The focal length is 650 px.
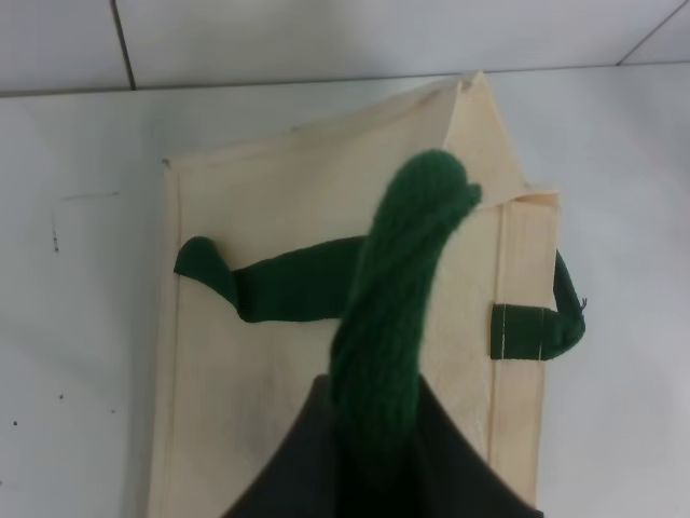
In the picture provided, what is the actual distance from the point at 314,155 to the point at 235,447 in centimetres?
20.5

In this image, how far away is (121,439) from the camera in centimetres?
44.4

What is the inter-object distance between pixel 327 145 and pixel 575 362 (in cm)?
25.2

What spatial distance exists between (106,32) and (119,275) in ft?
0.54

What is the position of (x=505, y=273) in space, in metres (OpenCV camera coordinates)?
(0.116, 0.013, 0.472)

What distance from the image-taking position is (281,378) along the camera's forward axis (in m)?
0.45

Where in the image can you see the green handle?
[394,313]

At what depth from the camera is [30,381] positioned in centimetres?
44.4

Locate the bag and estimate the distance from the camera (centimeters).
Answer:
(303,216), 44.5 centimeters

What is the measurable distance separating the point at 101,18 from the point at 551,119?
35.4cm

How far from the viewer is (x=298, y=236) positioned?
1.455 ft

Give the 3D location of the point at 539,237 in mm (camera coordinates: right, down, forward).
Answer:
(144, -13, 486)

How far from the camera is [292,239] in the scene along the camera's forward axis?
1.458 feet

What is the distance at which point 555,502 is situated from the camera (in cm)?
48.0

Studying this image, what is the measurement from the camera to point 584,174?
1.784 feet

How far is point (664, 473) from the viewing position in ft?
1.63
